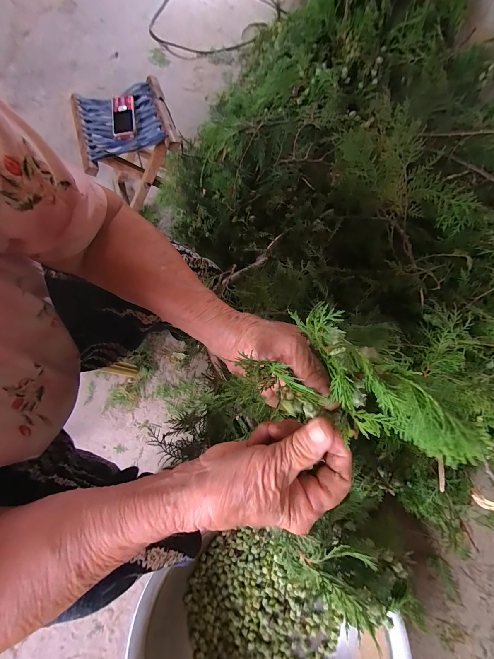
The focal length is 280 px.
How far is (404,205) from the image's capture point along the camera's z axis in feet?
1.603

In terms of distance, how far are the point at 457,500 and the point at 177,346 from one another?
2.324 ft

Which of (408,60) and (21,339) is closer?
(21,339)

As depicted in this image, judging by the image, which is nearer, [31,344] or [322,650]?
[31,344]

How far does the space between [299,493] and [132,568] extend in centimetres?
20.5

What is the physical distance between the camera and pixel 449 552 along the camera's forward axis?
1.988 ft

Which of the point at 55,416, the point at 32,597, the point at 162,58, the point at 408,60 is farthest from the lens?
the point at 162,58

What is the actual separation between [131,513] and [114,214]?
25.9 centimetres

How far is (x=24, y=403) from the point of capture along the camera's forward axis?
0.303 m

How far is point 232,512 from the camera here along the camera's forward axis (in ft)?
0.614

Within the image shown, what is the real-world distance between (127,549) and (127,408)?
1.869ft

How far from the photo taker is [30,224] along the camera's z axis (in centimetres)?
22.0

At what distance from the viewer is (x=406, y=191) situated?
0.472 meters

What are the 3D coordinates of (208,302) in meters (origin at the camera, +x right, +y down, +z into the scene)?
(-0.036, -0.025, 0.260)

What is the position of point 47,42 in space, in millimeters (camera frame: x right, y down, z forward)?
(-783, -1124, 1089)

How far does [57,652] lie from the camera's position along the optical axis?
559 mm

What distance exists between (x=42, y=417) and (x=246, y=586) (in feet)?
1.848

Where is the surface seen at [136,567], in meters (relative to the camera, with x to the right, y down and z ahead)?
(-0.110, 0.236, 0.275)

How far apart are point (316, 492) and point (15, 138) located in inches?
12.93

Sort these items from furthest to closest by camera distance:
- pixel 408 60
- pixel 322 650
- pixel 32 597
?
pixel 408 60 → pixel 322 650 → pixel 32 597

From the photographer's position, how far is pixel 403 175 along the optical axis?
458 millimetres

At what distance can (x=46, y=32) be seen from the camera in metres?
1.097

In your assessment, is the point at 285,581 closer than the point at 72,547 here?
No
